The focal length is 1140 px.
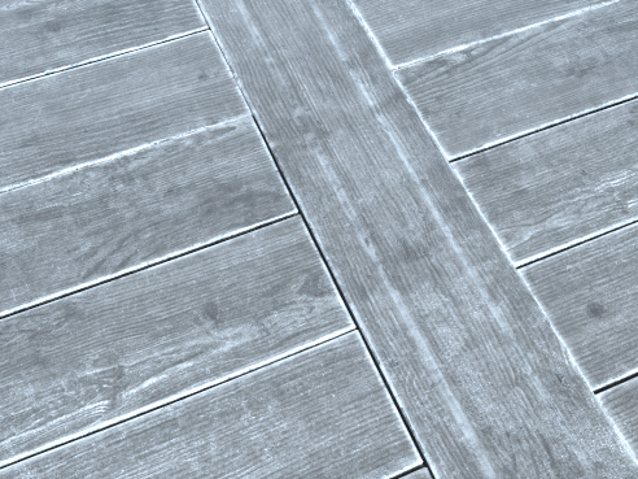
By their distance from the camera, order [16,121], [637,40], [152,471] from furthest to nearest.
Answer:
[637,40] > [16,121] > [152,471]

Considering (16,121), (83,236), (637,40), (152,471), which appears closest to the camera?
(152,471)

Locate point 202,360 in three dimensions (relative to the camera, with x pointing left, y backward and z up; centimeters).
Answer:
(13, -133, -13)

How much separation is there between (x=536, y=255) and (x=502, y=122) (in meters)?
0.21

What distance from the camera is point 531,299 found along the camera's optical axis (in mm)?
1380

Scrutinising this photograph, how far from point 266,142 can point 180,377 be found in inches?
13.6

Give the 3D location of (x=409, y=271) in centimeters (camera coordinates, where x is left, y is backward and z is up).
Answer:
(-11, -139, -4)

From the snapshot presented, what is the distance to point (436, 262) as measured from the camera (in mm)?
1400

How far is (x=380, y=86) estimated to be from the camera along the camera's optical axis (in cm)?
156

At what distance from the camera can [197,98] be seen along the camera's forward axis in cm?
154

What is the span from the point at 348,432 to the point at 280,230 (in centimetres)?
27

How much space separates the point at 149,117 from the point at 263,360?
0.38 m

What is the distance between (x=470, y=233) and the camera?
143cm

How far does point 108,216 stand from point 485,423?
515 millimetres

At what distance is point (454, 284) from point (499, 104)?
297mm

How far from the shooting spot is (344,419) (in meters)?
1.30

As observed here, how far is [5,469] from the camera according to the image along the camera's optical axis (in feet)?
4.13

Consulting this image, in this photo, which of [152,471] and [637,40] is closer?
[152,471]

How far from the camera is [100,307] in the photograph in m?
1.36

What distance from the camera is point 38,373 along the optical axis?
1317mm

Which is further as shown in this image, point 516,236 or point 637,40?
point 637,40

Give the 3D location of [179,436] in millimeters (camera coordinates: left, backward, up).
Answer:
(148, -1281, -205)

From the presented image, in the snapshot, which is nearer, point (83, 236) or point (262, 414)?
point (262, 414)
